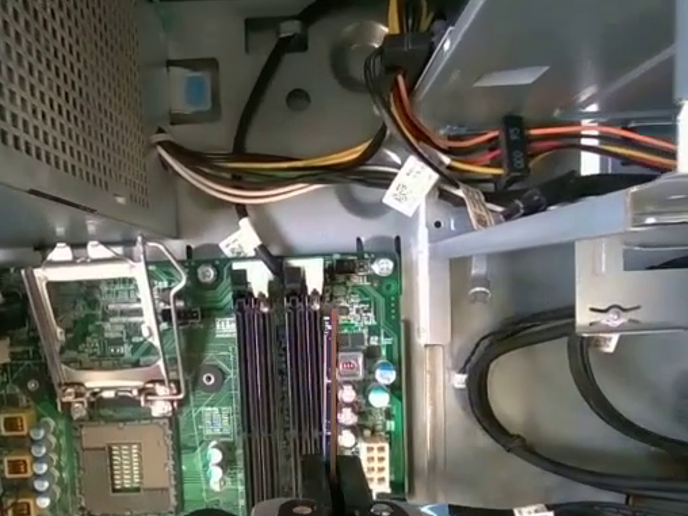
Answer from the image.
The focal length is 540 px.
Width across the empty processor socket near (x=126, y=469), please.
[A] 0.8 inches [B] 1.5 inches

B

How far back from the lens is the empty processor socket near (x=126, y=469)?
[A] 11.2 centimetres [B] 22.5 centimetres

B

